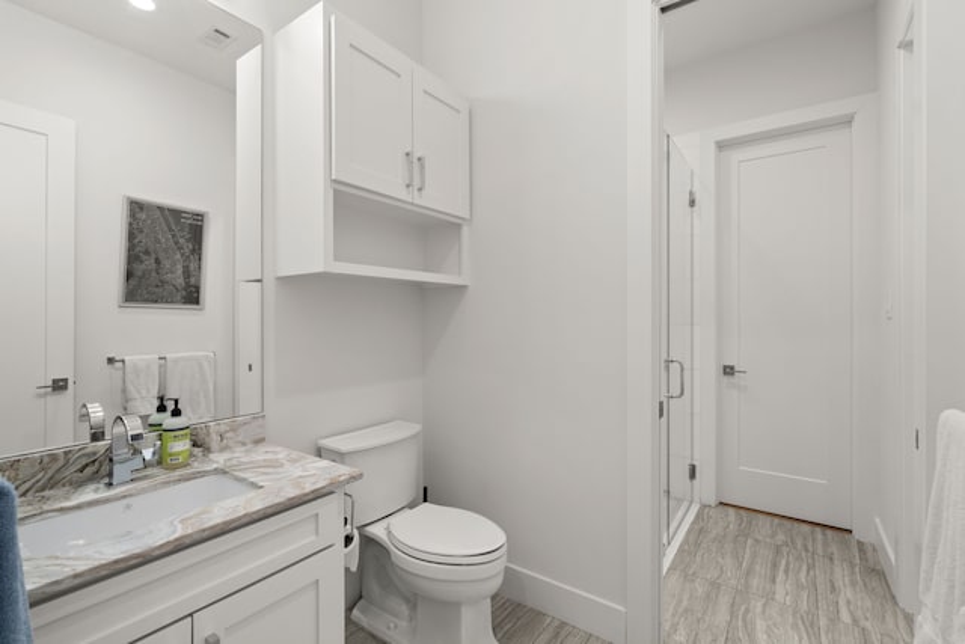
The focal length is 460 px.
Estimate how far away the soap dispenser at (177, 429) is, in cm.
129.2
